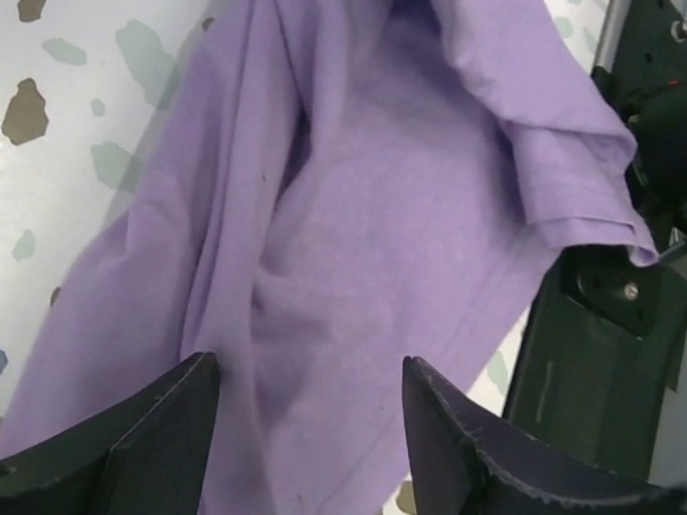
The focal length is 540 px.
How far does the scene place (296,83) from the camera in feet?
0.596

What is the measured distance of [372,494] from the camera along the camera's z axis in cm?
20.0

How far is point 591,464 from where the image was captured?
0.263 m

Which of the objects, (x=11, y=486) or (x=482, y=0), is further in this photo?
(x=482, y=0)

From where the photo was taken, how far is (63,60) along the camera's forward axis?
0.519 feet

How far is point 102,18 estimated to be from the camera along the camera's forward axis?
0.542 ft

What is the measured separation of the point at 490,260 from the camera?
0.242 meters

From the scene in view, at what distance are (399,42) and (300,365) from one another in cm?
13.4

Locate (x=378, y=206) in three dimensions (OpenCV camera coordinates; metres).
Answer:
(0.013, -0.020, 0.213)

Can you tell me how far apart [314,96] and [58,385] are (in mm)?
117

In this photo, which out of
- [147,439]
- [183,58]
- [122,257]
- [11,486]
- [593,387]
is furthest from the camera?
[593,387]

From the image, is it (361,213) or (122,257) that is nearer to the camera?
(122,257)

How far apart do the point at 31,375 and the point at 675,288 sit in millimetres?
330

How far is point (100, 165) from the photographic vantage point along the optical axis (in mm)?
161

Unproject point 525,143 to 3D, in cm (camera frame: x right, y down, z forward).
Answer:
(7.7, -4.8, 23.0)

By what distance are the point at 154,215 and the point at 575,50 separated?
245mm

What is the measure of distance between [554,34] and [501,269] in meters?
0.109

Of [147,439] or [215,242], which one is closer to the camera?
[147,439]

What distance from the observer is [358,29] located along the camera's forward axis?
0.199 metres

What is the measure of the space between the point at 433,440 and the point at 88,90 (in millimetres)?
139

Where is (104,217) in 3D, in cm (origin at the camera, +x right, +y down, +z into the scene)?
(-7.1, -1.2, 16.0)

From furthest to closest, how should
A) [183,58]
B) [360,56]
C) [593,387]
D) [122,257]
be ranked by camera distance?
[593,387] → [360,56] → [183,58] → [122,257]

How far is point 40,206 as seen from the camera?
5.96 inches
